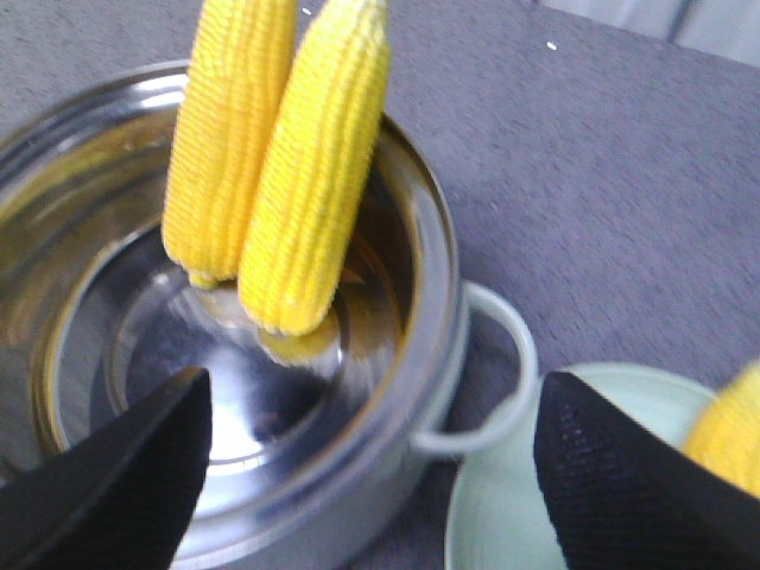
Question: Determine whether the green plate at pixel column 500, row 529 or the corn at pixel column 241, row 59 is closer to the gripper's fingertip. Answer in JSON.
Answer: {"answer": "corn"}

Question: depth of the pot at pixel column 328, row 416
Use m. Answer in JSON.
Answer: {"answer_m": 0.30}

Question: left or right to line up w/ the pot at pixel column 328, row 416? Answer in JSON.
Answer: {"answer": "left"}

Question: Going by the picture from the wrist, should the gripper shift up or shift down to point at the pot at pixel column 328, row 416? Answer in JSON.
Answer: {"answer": "down"}

